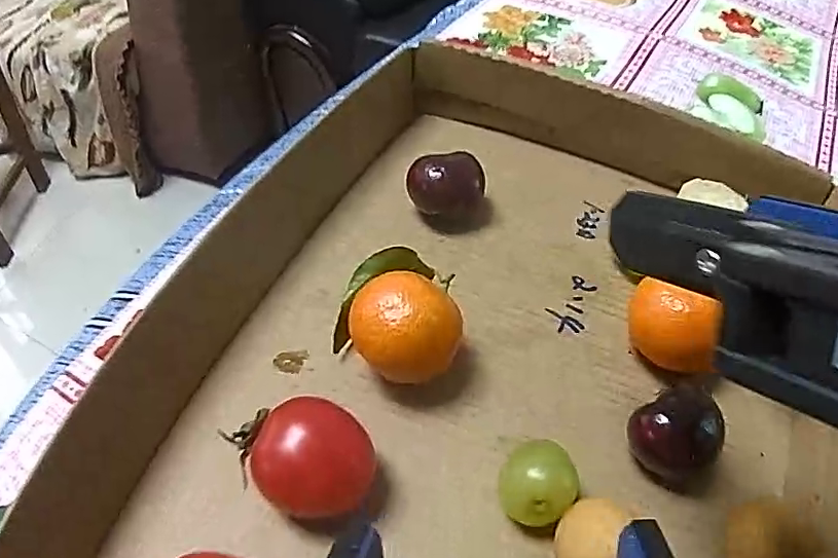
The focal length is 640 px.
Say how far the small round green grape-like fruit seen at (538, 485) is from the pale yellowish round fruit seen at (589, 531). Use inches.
0.7 inches.

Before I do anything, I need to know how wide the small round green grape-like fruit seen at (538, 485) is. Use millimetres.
21 millimetres.

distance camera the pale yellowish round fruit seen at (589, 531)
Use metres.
0.153 metres.

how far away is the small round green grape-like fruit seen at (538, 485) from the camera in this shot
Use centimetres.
16.2 centimetres.

